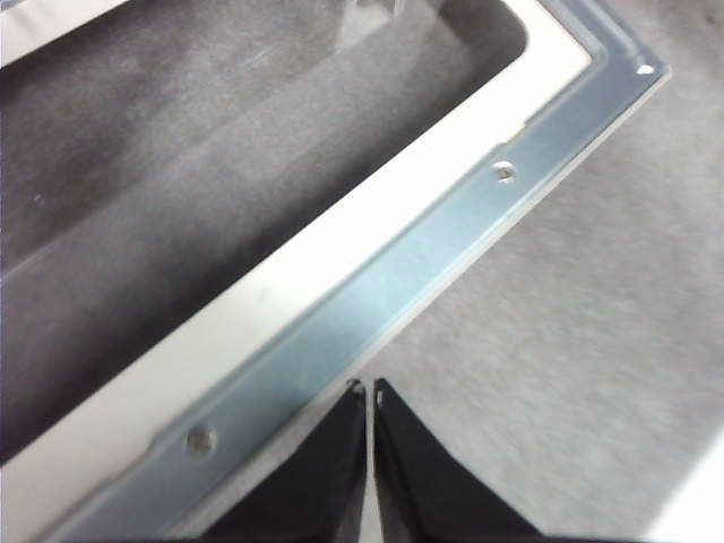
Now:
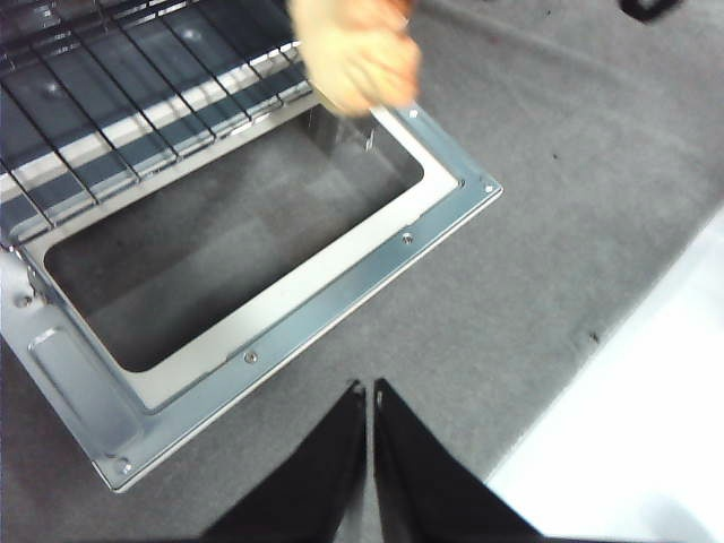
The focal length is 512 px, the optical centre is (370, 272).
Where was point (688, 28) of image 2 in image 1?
out of view
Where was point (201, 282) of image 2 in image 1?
[111, 257]
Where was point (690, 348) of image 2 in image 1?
out of view
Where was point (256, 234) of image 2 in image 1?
[213, 162]
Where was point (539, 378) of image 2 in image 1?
[697, 403]
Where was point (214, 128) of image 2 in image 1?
out of view
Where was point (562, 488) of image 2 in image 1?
out of view
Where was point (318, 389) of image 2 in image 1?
hidden
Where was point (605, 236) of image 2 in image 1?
out of view
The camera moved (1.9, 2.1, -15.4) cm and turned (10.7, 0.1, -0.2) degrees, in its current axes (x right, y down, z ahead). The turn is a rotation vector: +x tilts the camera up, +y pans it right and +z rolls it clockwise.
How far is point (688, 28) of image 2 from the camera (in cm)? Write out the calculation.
Match in image 1: out of view, so can't triangulate
Depth by eye: about 57.2 cm
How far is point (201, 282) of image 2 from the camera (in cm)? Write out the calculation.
Match in image 1: (111, 257)
Lens distortion: small
With the camera's turn undone = (111, 257) rotated by (-10.7, -0.1, 0.2) degrees = (107, 352)
Parallax in x = 107 - 201 = -94 px
Pixels from centre = 107 - 370 = -263 px
Depth = (focal length * move right - pixels from centre * move ahead) / parallax = (512 * 1.9 - (-263) * (-15.4)) / (-94) = (972.8 - 4050.2) / (-94) = -3077.4 / (-94) = 32.7 cm
